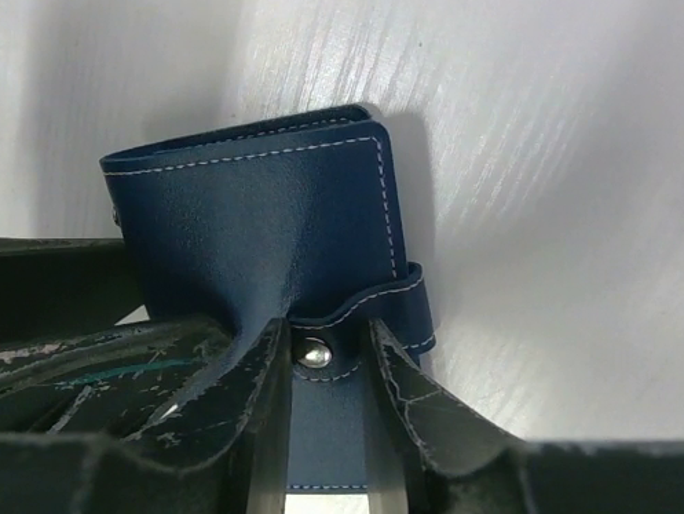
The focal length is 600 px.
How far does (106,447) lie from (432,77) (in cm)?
12.6

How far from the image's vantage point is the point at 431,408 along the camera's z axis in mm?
88

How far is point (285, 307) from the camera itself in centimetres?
15.8

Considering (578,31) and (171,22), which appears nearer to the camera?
(578,31)

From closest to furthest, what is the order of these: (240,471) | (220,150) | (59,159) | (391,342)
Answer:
1. (240,471)
2. (391,342)
3. (220,150)
4. (59,159)

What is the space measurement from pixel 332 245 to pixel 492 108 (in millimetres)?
51

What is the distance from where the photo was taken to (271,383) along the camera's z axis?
10.0cm

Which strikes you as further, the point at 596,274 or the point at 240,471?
the point at 596,274

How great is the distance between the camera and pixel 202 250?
155 millimetres

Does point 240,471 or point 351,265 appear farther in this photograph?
point 351,265

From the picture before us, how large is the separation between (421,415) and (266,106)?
0.10 meters

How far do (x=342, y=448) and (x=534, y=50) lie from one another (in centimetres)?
11.6

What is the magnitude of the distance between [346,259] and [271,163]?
0.100 ft

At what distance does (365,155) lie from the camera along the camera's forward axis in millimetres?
142

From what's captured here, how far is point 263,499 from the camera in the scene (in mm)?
79

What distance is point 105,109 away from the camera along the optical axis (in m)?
0.18

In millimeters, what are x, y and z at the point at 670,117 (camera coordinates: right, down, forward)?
(70, -30, 128)

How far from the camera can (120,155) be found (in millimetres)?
152

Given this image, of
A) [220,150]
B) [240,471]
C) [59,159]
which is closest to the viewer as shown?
[240,471]

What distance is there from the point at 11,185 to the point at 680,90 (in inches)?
7.86

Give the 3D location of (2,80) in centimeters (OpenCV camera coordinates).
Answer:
(-11.0, -5.7, 19.0)

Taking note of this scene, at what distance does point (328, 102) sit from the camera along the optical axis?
0.15 meters

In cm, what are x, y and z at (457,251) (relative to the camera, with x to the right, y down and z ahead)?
(3.0, -0.1, 15.3)
